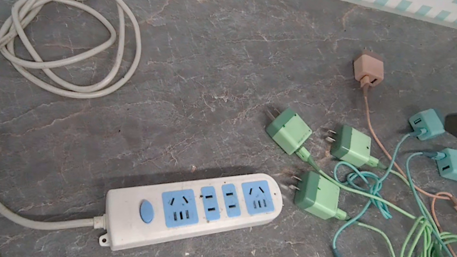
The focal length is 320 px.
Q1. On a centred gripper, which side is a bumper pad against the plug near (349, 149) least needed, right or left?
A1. left

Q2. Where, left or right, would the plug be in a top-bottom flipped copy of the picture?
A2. right

